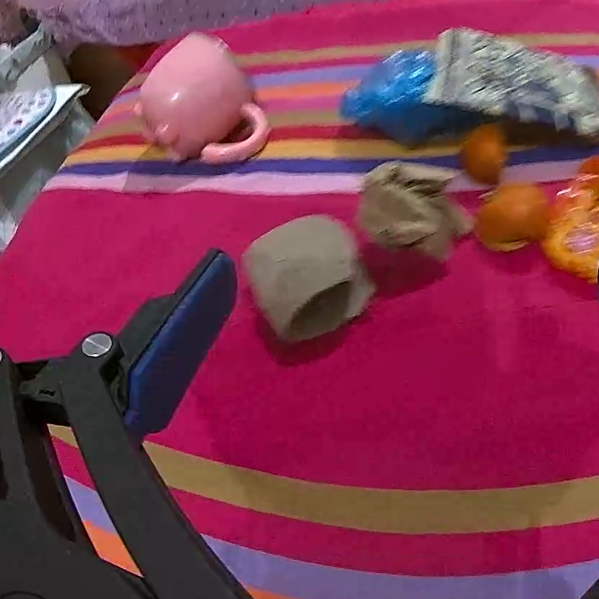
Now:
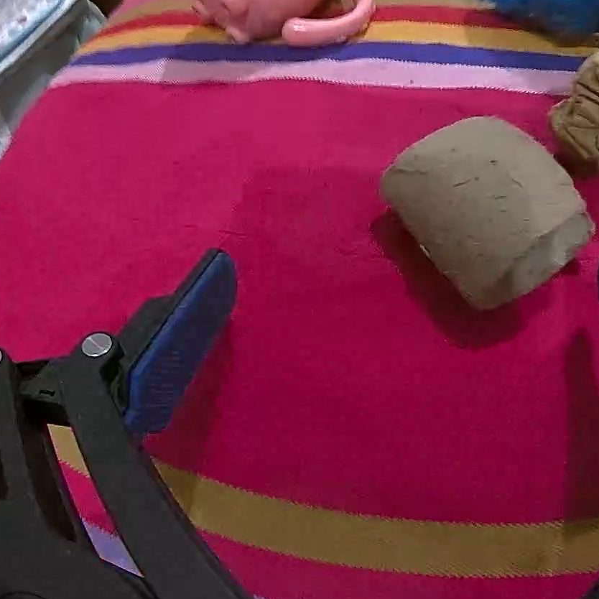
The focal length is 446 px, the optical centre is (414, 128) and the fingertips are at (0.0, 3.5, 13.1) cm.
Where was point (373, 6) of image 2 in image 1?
[268, 129]
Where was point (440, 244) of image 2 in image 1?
[264, 300]
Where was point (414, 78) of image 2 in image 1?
[285, 187]
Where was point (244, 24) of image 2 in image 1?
[177, 148]
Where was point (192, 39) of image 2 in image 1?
[145, 157]
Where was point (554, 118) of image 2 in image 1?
[357, 215]
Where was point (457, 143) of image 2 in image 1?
[285, 235]
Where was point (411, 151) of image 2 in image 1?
[259, 240]
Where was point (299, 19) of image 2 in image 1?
[215, 143]
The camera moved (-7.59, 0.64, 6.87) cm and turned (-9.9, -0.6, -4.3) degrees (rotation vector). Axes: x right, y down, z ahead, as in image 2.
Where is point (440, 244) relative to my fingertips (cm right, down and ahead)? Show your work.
Match in image 1: (264, 300)
Lens distortion: too large to triangulate
Depth by eye ≈ 12.2 cm
Right of the camera = (x - centre x) · depth / focal length = (440 - 414) · 12.2 / 446 = 0.7 cm
Down from the camera = (y - centre y) · depth / focal length = (244 - 128) · 12.2 / 446 = 3.2 cm
From the fingertips = (right, down, depth) - fingertips = (0.7, 3.2, 12.2) - (0.0, 3.5, 13.1) = (0.7, -0.3, -0.9) cm
Between the fingers? yes
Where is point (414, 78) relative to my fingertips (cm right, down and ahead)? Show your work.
Match in image 1: (285, 187)
Lens distortion: small
Without the rotation = (285, 187) rotated by (9.9, 0.6, 4.3) degrees = (290, 100)
Shift in x = 290 - 414 = -124 px
Pixels from centre = 290 - 414 = -124 px
Depth = (focal length · move right - pixels from centre · move ahead) / shift = (446 · (-7.59) - (-124) · 6.87) / (-124) = (-3385.14 - (-851.88)) / (-124) = -2533.26 / (-124) = 20.4 cm
Right of the camera = (x - centre x) · depth / focal length = (414 - 414) · 20.4 / 446 = 0.0 cm
Down from the camera = (y - centre y) · depth / focal length = (78 - 128) · 20.4 / 446 = -2.3 cm
From the fingertips = (right, down, depth) - fingertips = (0.0, -2.3, 20.4) - (0.0, 3.5, 13.1) = (0.0, -5.8, 7.3) cm
Between the fingers? no
